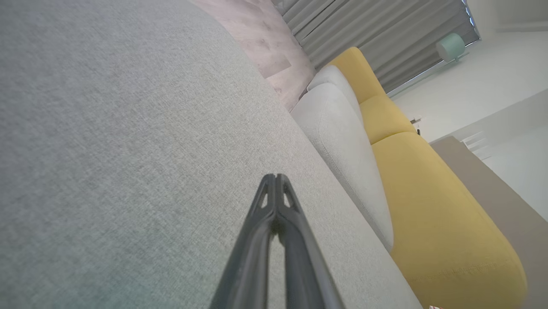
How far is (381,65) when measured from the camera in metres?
3.15

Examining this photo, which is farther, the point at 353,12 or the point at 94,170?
the point at 353,12

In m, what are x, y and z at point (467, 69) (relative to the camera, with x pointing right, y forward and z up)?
(2.205, 2.277, 1.071)

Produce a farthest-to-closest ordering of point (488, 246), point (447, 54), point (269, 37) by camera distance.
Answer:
point (447, 54), point (269, 37), point (488, 246)

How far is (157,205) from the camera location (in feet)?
0.41

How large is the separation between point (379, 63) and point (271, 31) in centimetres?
191.5

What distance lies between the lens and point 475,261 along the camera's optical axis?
0.63 meters

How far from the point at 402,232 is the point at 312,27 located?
10.710 ft

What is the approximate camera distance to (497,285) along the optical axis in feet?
2.01

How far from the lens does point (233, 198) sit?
17.3 centimetres

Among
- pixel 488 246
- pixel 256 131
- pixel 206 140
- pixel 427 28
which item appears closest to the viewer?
pixel 206 140

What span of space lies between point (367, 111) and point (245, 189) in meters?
2.35

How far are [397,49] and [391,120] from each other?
201.6cm

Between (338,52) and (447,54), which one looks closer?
(447,54)

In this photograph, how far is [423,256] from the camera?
28.80 inches

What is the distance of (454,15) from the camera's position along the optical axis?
2.65 m

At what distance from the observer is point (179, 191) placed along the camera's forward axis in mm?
140

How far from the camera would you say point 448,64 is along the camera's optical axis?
272.2cm

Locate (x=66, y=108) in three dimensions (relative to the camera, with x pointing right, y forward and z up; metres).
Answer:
(-0.115, 0.111, 0.030)

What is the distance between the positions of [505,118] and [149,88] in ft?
7.44

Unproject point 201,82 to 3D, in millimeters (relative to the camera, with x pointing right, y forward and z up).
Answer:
(-74, 215, 84)

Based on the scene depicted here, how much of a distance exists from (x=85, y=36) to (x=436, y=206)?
43.94 inches

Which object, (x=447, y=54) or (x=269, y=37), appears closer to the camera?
(x=269, y=37)
